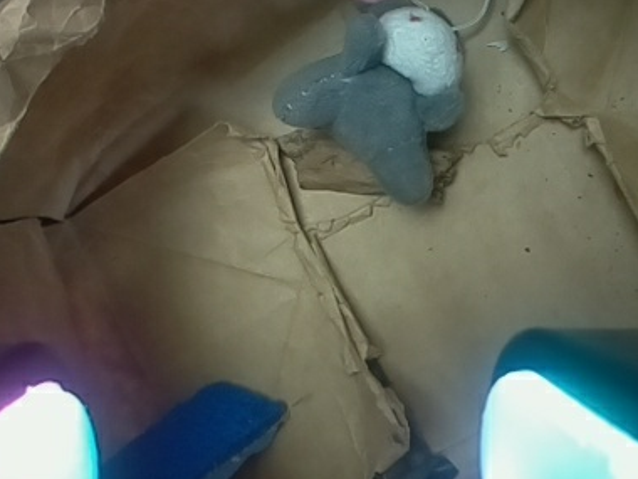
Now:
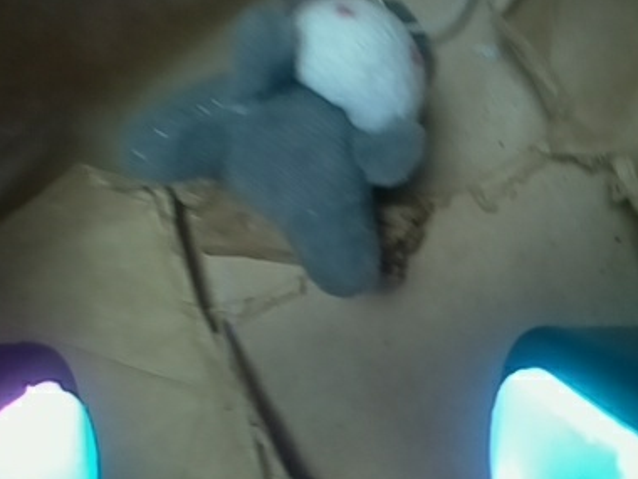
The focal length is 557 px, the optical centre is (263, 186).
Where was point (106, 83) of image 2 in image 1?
[226, 65]
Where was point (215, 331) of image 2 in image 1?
[310, 242]
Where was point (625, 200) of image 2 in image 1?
[593, 145]
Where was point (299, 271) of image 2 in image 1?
[369, 199]
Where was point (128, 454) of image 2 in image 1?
[241, 335]
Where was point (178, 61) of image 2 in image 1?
[280, 50]
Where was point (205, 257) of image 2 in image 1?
[300, 191]
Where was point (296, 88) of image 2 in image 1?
[381, 66]
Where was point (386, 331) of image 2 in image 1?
[430, 239]
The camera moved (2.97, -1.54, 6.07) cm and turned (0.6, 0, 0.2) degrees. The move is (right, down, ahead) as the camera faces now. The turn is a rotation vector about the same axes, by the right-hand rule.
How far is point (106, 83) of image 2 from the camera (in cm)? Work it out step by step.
Same point in image 1: (226, 65)
Lens distortion: small
With the camera's turn undone = (226, 65) rotated by (-0.6, 0, -0.2) degrees = (226, 71)
Parallax in x = 226 − 106 = 120 px
Pixels from centre = 226 − 263 = -37 px
Depth = (focal length × move right − pixels from centre × move ahead) / parallax = (557 × 2.97 − (-37) × 6.07) / 120 = (1654.29 − (-224.59)) / 120 = 1878.88 / 120 = 15.7 cm
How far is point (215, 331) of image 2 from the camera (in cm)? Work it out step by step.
Same point in image 1: (310, 242)
Lens distortion: small
With the camera's turn undone = (310, 242) rotated by (-0.6, 0, -0.2) degrees = (310, 248)
Parallax in x = 310 − 215 = 95 px
Pixels from centre = 310 − 263 = 47 px
Depth = (focal length × move right − pixels from centre × move ahead) / parallax = (557 × 2.97 − 47 × 6.07) / 95 = (1654.29 − 285.29) / 95 = 1369 / 95 = 14.4 cm
